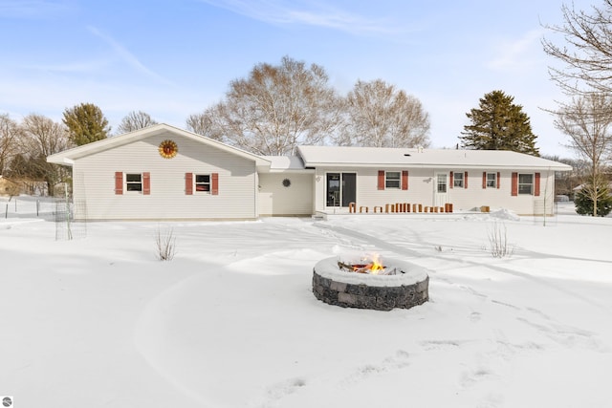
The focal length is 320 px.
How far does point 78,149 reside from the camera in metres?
13.3

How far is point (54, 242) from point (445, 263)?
854 cm

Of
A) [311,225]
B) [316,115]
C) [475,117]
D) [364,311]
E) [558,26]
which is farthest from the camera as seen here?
[475,117]

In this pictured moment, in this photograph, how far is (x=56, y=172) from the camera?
3109 cm

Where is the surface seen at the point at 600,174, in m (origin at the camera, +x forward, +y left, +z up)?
(21.55, -19.61, 1.98)

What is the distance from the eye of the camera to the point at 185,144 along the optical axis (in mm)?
14250

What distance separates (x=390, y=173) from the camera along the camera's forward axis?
17.2m

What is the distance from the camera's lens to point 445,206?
1677cm

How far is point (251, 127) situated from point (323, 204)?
1392 cm

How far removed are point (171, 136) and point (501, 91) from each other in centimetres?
3384

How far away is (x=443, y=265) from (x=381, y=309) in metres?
2.98

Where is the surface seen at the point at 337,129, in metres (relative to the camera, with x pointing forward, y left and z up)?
(28.98, -2.79, 6.69)

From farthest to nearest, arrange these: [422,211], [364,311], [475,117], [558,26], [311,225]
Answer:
[475,117]
[422,211]
[311,225]
[558,26]
[364,311]

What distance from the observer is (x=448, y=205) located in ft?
54.0

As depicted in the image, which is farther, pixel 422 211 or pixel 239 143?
pixel 239 143

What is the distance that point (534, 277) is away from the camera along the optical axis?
5.48 m

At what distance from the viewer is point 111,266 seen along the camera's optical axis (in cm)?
540

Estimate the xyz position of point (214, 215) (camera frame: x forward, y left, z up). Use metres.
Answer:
(14.51, 4.10, -0.52)

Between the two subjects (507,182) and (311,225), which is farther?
(507,182)

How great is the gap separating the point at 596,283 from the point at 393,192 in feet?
39.2

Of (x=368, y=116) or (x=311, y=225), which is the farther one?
(x=368, y=116)

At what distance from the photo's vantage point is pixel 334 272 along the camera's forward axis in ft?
13.4

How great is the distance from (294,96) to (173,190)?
51.8 feet
